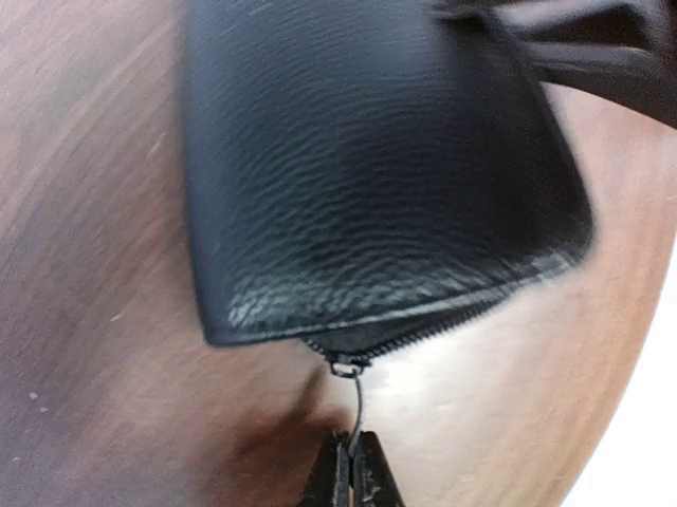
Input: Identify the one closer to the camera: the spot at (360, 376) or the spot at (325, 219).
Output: the spot at (325, 219)
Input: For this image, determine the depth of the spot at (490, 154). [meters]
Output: 0.080 metres
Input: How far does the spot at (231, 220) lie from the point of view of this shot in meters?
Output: 0.080 metres
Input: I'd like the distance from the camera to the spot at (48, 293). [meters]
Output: 0.085 metres
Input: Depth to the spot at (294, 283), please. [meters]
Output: 0.077 metres
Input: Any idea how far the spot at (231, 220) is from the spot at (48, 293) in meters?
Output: 0.070 metres
